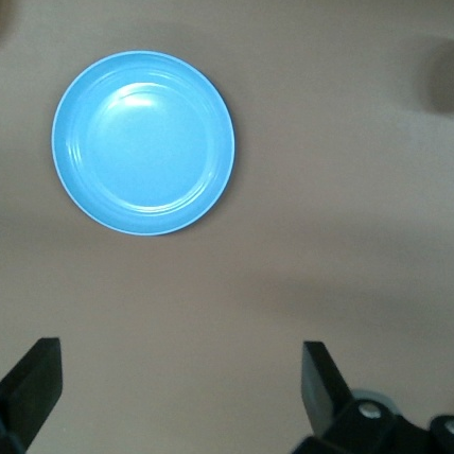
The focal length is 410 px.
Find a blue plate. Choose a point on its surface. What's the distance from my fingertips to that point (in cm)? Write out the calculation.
Where the fingertips would meet: at (185, 350), depth ≈ 16.4 cm
Blue plate: at (144, 142), depth ≈ 46.2 cm
Ahead = object depth − fingertip depth = 46.2 − 16.4 = 29.8 cm
Right of the fingertips ≈ -6.6 cm
Down from the fingertips ≈ -12.5 cm
Distance = √(ahead² + right² + down²) = √(29.8² + (-6.6)² + (-12.5)²) = 33.0 cm
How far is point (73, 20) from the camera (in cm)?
44.6
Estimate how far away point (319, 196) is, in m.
0.47
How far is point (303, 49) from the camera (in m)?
0.44
